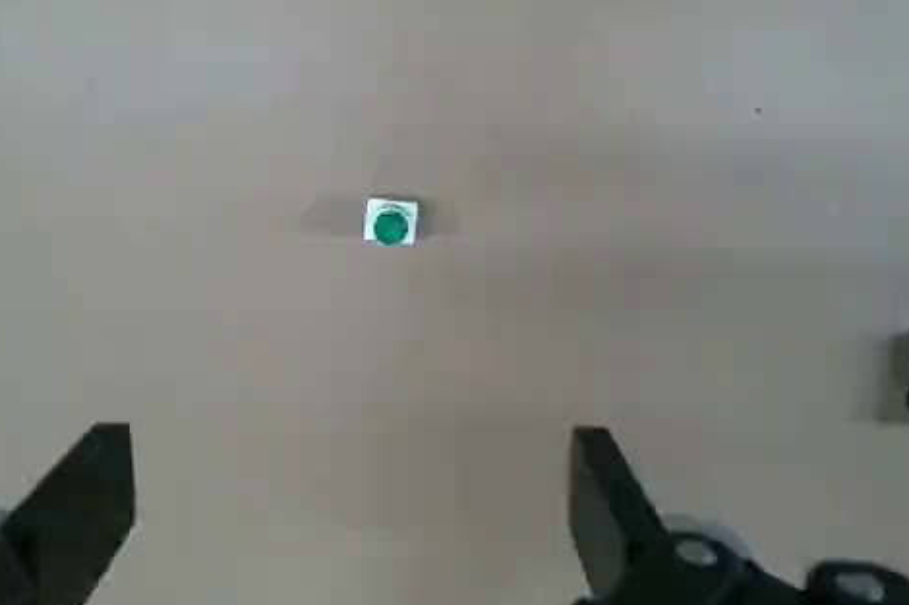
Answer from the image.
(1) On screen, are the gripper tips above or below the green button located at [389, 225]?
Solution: Below.
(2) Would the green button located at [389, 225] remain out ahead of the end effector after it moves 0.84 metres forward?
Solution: No.
